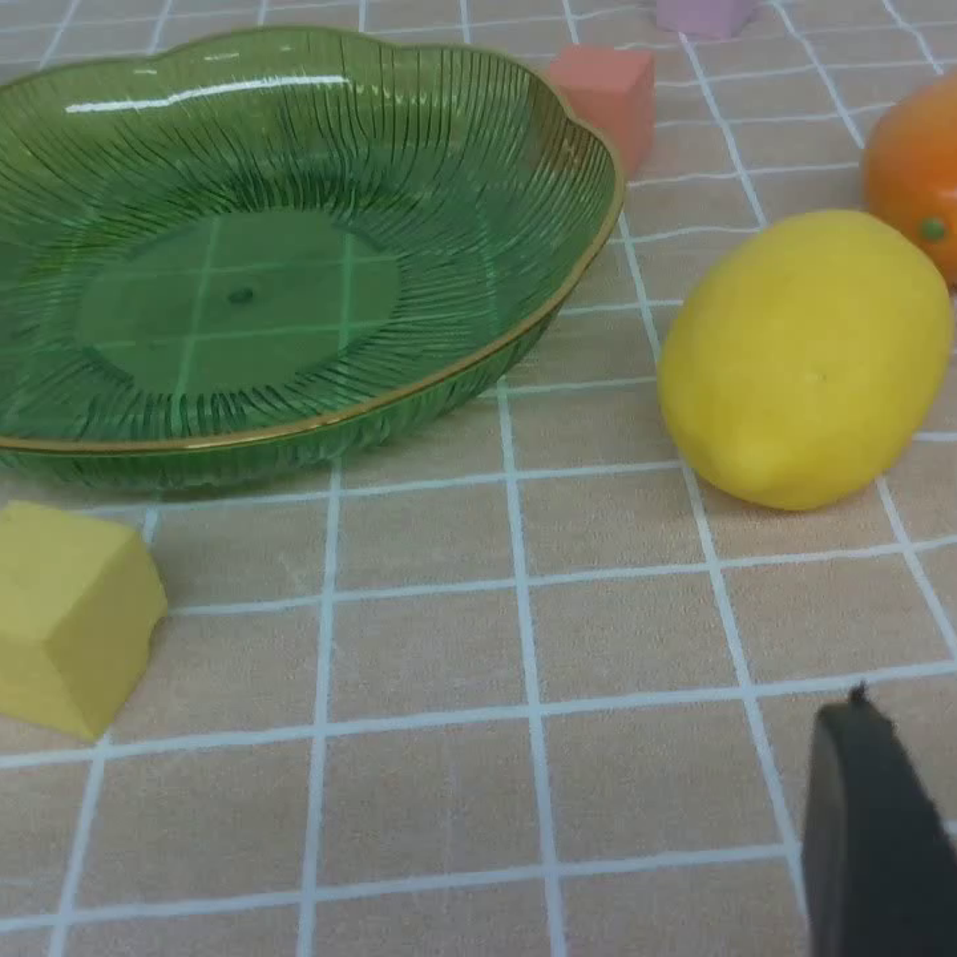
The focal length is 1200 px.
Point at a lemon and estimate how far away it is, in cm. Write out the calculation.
Position in the image: (804, 360)
Opposite edges: (713, 487), (898, 232)
Apparent size = sqrt((898 - 713)^2 + (487 - 232)^2) = 315 px
Physical size: about 7.5 cm
Depth = focal length * physical size / apparent size = 1200 * 7.5 / 315 = 28.6 cm
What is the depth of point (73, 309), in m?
0.396
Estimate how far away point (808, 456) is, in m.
0.273
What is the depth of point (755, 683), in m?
0.267
